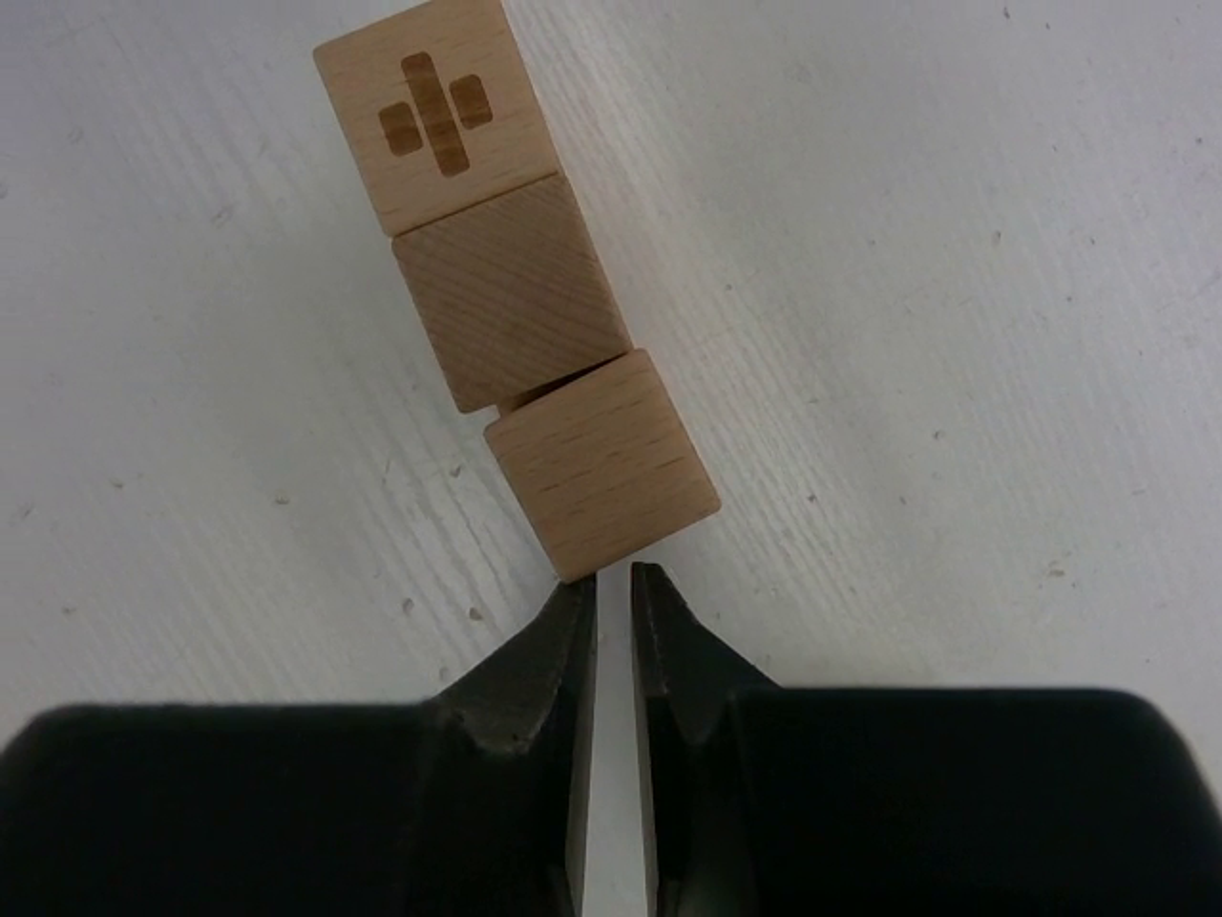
1. Would the plain cube at (506, 281) be narrow enough for fingers opened to 5 centimetres? (yes/no)
yes
2. Which way in the image, up or down, should the robot move the wood block tower to put it at the plain cube at (506, 281)?
down
